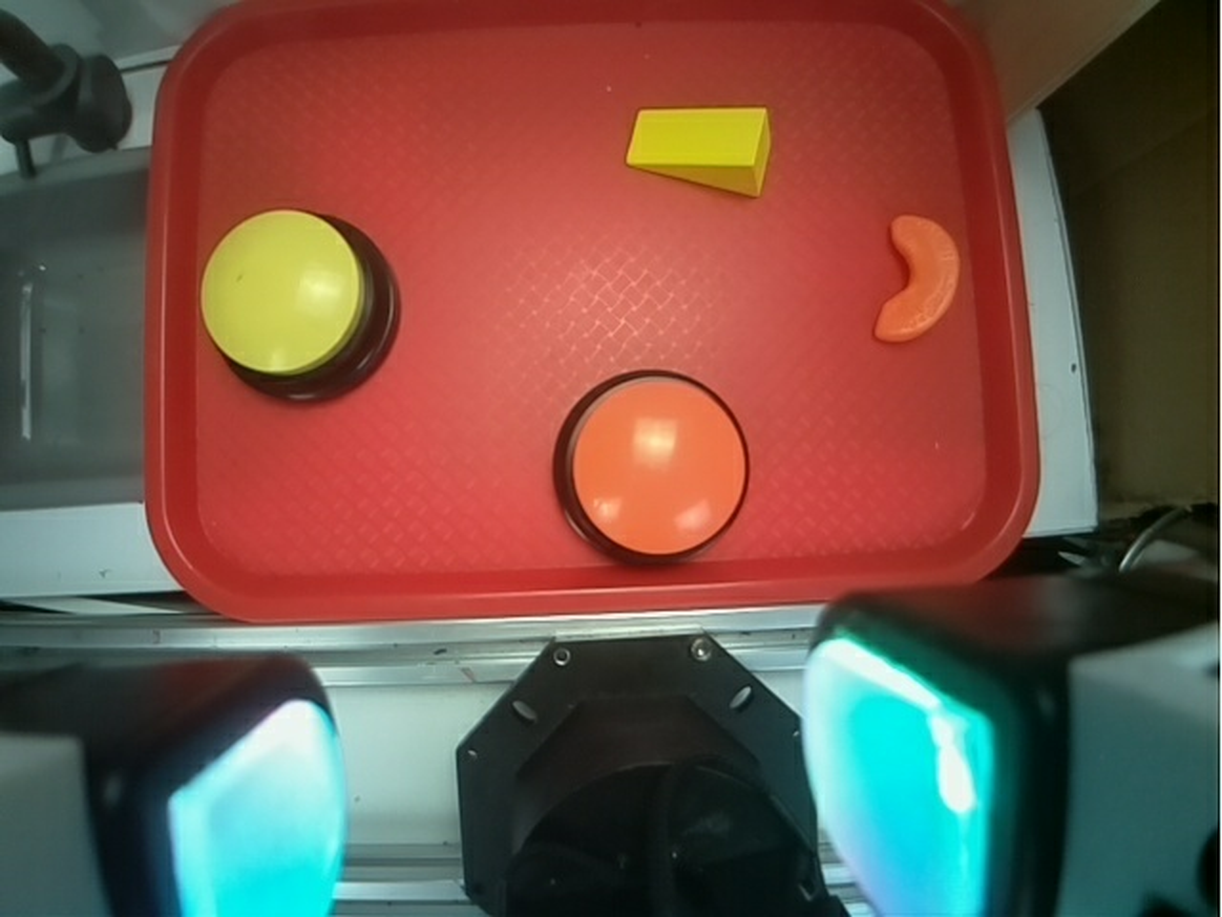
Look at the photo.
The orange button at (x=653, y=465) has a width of 7.9 cm.
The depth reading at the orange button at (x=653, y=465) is 25.5 cm.
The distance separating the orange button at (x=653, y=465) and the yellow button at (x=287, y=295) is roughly 16.6 cm.
